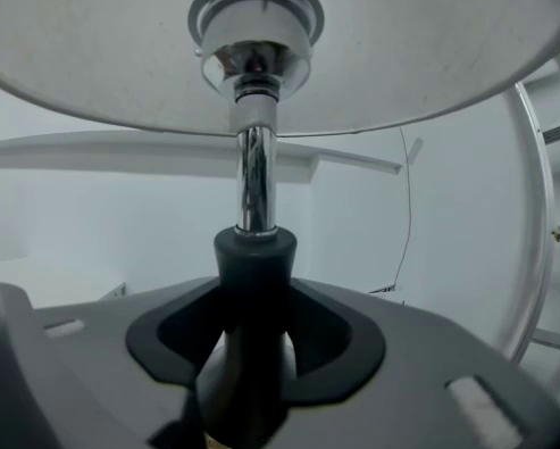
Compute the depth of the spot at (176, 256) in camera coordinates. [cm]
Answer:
70.7
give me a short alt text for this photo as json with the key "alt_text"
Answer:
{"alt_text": "close-up from a gripper camera of a lamp with a pale shade, a shiny metal stem and a black lower part, in a white room"}
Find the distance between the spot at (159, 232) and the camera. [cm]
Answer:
67.1
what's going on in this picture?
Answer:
a gripper's camera is looking up close at a lamp with a wide pale shade, a shiny metal stem and a black lower part, with white walls behind it.
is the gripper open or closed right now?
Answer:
looks closed around something dark
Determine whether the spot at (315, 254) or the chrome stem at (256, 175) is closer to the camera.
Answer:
chrome stem at (256, 175)
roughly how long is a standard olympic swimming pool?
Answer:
an olympic swimming pool is 50 metres long.
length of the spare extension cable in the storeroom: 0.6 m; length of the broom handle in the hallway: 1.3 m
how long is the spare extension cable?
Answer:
0.6 m
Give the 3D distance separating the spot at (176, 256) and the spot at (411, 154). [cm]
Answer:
149.5
